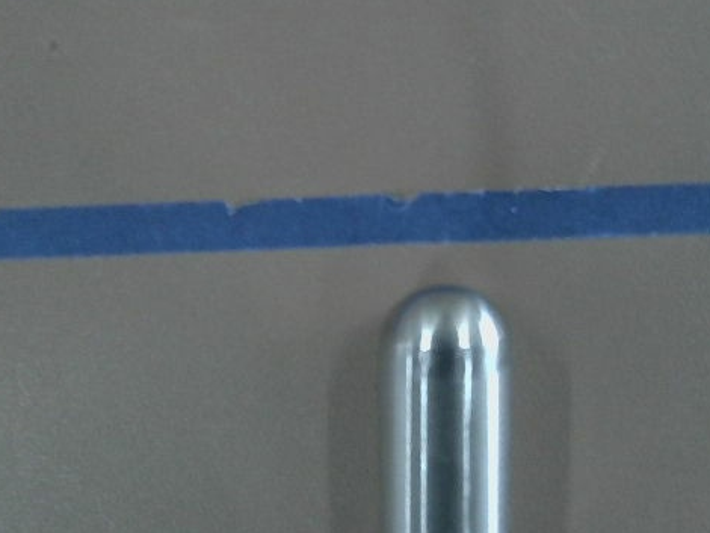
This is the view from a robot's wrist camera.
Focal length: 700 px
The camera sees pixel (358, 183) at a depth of 0.13 metres.
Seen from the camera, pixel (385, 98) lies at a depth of 0.13 metres.
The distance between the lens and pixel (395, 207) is 0.14 metres.
